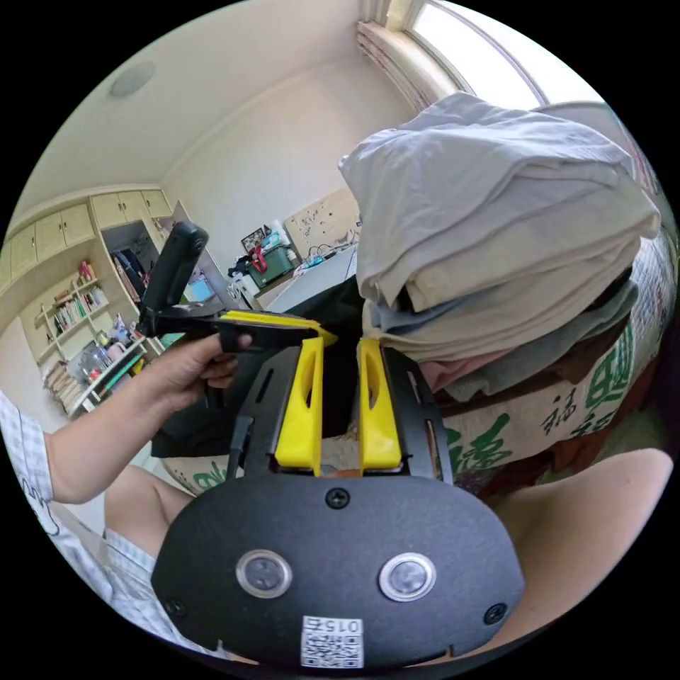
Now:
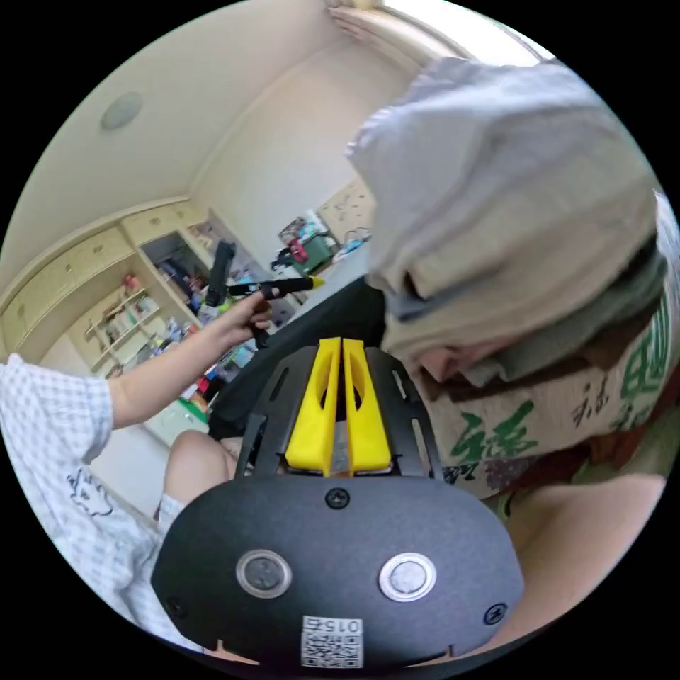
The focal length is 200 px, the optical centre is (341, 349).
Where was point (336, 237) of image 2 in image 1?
[298, 251]
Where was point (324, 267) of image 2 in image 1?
[283, 279]
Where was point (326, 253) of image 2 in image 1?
[287, 266]
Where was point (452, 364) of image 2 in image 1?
[442, 378]
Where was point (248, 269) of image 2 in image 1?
[205, 272]
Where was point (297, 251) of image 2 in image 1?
[257, 260]
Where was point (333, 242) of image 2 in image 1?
[294, 256]
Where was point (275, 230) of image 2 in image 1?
[238, 235]
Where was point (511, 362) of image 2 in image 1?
[494, 377]
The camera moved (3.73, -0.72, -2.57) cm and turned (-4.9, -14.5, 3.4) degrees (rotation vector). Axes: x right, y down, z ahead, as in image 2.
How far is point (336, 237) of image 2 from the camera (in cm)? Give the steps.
Match in image 1: (298, 251)
Lens distortion: too large to triangulate
Estimated depth ≈ 261.7 cm
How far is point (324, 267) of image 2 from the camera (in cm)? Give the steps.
Match in image 1: (283, 279)
Lens distortion: small
Without the rotation = (283, 279) rotated by (4.9, 14.5, -3.4) degrees = (330, 265)
Disparity in x = 330 - 324 = 6 px, too small to triangulate
Estimated depth ≈ 246.8 cm
